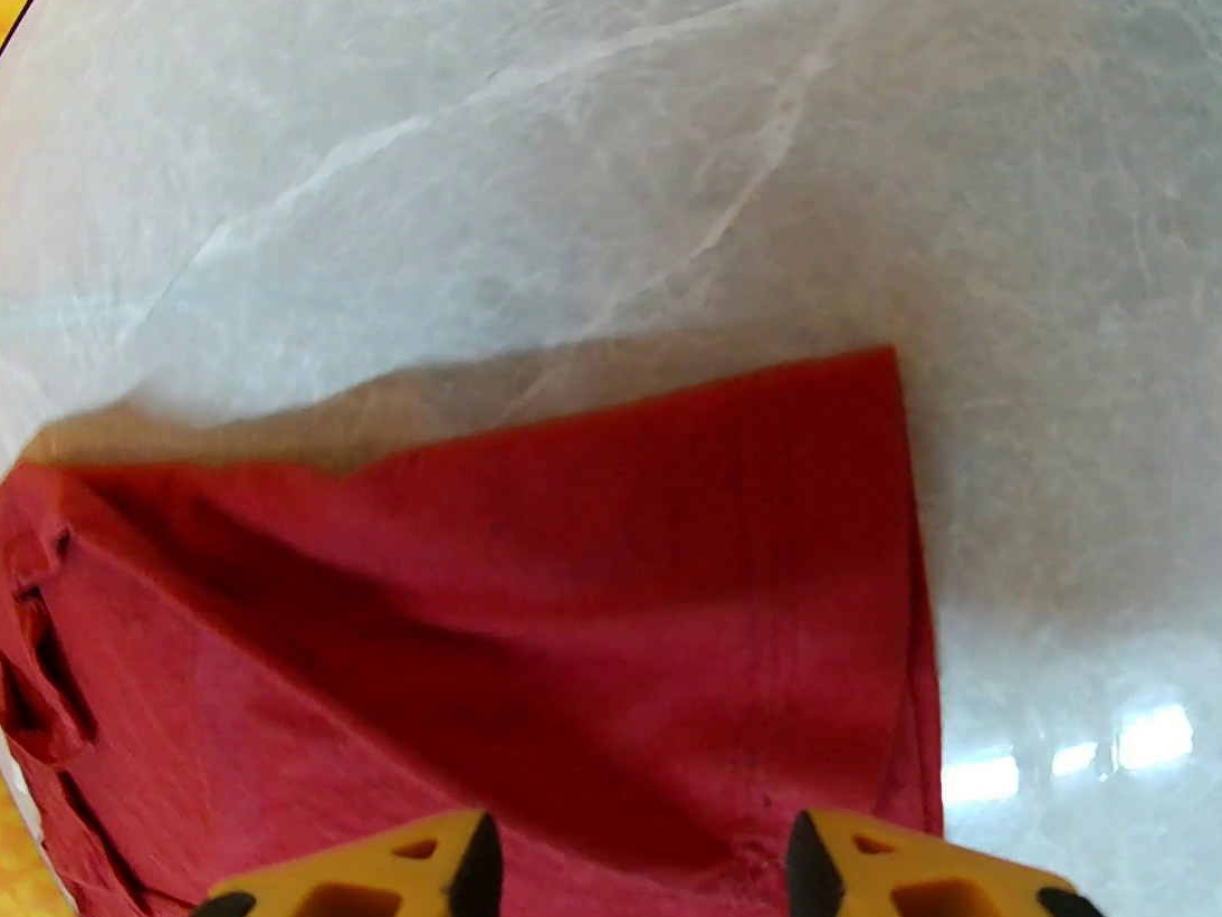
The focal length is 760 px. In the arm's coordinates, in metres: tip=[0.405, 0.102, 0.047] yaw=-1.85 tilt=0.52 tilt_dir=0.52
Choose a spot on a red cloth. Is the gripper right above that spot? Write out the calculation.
Red cloth: pixel (645, 630)
Going straight down, the gripper lands at: (717, 701)
Gap right in the picture ~ -0.013 m
Gap up in the picture ~ 0.012 m
Picture right, in the arm's axes = (cos(yaw), sin(yaw)) = (cos(-1.85), sin(-1.85)) = (-0.276, -0.961)
Picture up, in the arm's axes = (-sin(yaw), cos(yaw)) = (0.961, -0.276)
Move = gap right * picture right + gap up * picture up = -0.013 * (-0.276, -0.961) + 0.012 * (0.961, -0.276) = (0.015, 0.009) m
Target = tip + move = (0.405, 0.102) + (0.015, 0.009) = (0.420, 0.111) m
Length of the move = sqrt(0.015**2 + 0.009**2) = 0.017 m
Lined up (within 0.02 m)? 0.017 < 0.02, so yes
